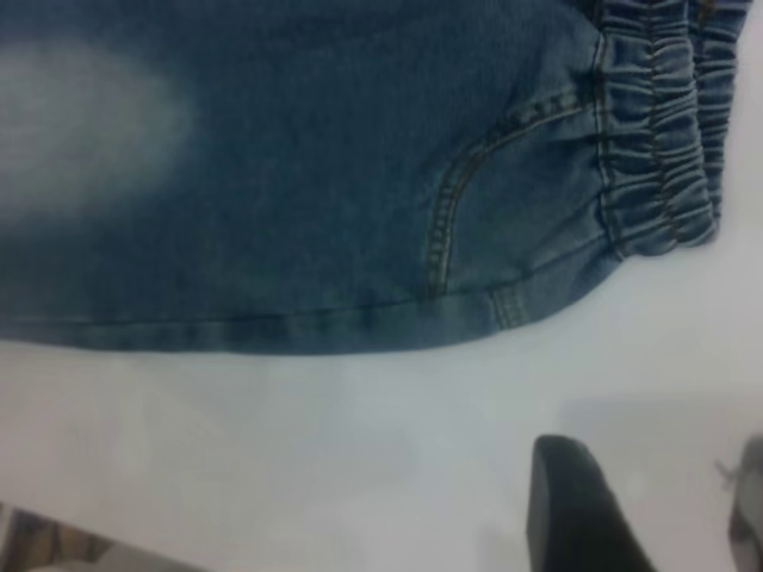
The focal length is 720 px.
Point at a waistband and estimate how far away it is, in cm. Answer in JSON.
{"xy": [661, 203], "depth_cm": 30.7}
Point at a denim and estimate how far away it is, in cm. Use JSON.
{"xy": [236, 175], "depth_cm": 35.2}
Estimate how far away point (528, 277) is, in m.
0.317
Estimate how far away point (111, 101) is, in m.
0.369
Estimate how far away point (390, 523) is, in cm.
32.2
